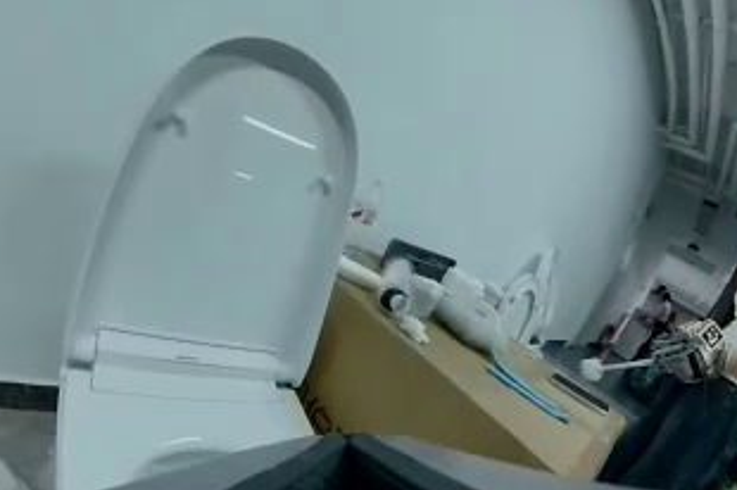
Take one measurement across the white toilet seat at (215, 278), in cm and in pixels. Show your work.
Real size ≈ 38.4 cm
Edges: (89, 255), (330, 299)
Size in the image = √((330 − 89)² + (299 − 255)²) = 245 px
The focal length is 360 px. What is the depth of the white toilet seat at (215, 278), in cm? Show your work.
Depth = focal length × real size / size in the image = 360 × 38.4 / 245 = 56.4 cm
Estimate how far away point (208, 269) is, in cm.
54.1
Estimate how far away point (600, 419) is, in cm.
61.5
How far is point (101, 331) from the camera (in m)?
0.47
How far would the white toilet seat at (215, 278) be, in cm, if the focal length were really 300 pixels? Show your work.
Depth = focal length × real size / size in the image = 300 × 38.4 / 245 = 47.0 cm
